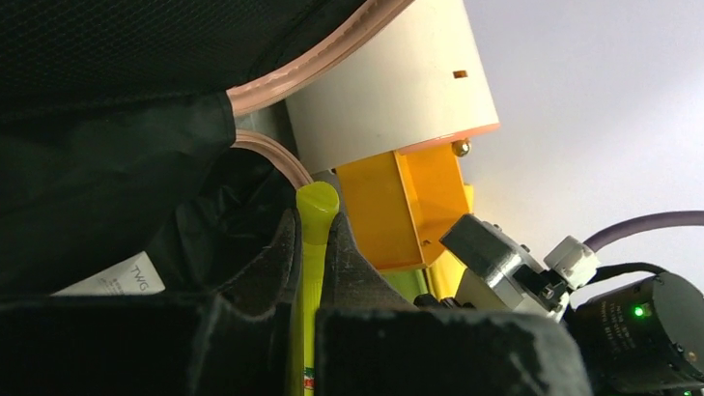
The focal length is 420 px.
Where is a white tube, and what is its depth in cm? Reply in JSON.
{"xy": [402, 98], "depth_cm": 40.2}
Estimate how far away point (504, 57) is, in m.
0.75
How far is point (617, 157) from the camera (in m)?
0.70
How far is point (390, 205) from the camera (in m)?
0.42
